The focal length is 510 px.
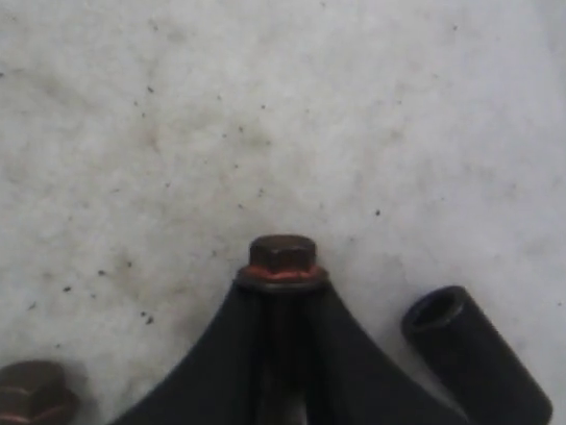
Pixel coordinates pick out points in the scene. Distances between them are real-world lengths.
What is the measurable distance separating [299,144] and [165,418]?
0.240ft

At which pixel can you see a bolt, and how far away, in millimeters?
[281,256], 107 millimeters

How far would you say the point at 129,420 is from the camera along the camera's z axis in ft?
0.22

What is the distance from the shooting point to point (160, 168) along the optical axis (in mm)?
120

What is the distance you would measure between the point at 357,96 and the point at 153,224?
5.8 centimetres

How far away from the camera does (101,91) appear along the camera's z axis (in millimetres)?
118

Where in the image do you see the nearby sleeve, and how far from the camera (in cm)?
[480, 370], 11.5 cm

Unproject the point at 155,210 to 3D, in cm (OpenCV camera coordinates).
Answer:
(-3.0, 0.0, 12.0)

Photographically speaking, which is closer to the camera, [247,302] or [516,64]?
[247,302]

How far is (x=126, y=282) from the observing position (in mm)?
120

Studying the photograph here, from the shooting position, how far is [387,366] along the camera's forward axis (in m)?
0.08

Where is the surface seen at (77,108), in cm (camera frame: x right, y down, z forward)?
(-4.8, -2.4, 11.7)

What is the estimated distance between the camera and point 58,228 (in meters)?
0.12

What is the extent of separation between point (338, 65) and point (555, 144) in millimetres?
60

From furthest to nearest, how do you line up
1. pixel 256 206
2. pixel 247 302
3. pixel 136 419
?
pixel 256 206, pixel 247 302, pixel 136 419

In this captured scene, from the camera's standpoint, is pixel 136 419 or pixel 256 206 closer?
pixel 136 419

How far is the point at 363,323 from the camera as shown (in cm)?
12.7

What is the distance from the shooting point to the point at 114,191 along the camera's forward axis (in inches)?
4.69
